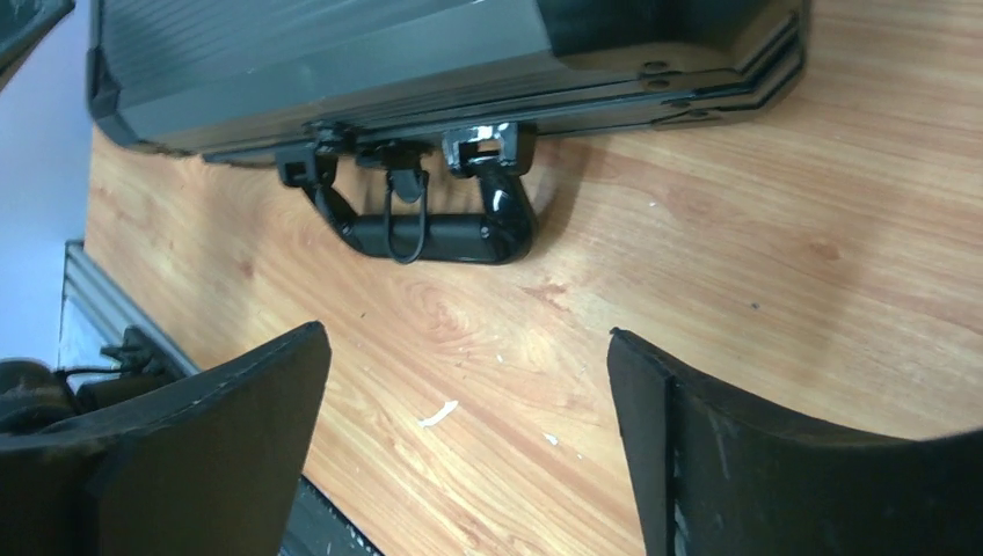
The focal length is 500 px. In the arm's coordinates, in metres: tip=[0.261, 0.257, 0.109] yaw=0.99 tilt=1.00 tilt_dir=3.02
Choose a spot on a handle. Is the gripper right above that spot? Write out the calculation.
Handle: at (429, 226)
Going straight down, the gripper lands at: (591, 310)
Offset right in the image ~ -0.076 m
Offset up in the image ~ 0.040 m
Image right, in the arm's axes = (cos(yaw), sin(yaw)) = (cos(0.99), sin(0.99)) = (0.549, 0.836)
Image up, in the arm's axes = (-sin(yaw), cos(yaw)) = (-0.836, 0.549)
Move = offset right * image right + offset up * image up = -0.076 * (0.549, 0.836) + 0.040 * (-0.836, 0.549) = (-0.075, -0.042) m
Goal = tip + move = (0.261, 0.257) + (-0.075, -0.042) = (0.186, 0.215) m
Length of the move = sqrt((-0.075)**2 + (-0.042)**2) = 0.086 m
Lined up (within 0.02 m)? 0.086 >= 0.02, so no
